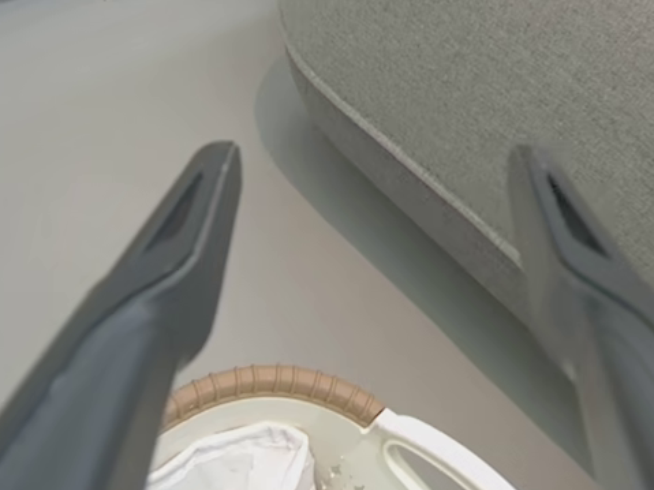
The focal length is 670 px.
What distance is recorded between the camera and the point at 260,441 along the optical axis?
0.288 meters

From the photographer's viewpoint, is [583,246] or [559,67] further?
[559,67]

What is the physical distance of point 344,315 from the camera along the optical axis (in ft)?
1.526

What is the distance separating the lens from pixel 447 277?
0.498 metres

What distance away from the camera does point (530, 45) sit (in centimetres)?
29.6

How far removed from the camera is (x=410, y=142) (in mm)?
387

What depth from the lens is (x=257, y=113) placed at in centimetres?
54.7

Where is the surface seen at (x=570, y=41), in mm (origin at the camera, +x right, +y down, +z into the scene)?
(110, -90, 282)

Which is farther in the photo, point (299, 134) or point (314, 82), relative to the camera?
point (299, 134)

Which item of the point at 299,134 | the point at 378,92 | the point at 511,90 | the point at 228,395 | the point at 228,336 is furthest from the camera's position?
the point at 299,134

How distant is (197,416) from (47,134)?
313 millimetres

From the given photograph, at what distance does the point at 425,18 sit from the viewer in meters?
0.329

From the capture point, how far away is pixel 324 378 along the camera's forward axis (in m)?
0.275

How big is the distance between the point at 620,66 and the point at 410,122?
5.14 inches

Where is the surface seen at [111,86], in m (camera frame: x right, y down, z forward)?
(-0.173, -0.128, 0.529)

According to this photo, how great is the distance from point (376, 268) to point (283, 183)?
9.7 cm

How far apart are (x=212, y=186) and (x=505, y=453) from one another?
1.292 feet

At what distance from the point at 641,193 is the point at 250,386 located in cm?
19.1

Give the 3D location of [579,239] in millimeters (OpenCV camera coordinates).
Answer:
(33, -1, 86)

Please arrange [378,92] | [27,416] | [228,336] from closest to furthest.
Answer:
1. [27,416]
2. [378,92]
3. [228,336]

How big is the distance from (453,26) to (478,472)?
0.663ft

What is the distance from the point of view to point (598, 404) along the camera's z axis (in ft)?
0.249

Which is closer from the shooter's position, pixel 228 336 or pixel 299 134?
pixel 228 336
